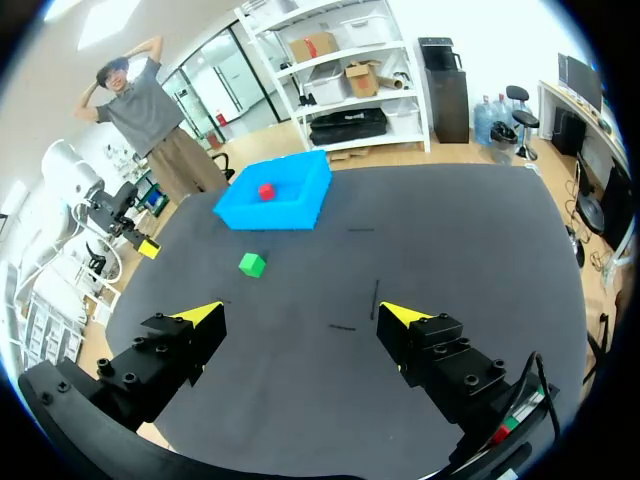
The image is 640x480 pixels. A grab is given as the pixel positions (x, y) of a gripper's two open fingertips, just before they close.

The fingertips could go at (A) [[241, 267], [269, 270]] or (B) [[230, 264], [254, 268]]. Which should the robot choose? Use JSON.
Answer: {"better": "A", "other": "finger_hits_object"}

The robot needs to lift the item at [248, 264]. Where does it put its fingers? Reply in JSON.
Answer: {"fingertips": [[238, 281], [271, 253]]}

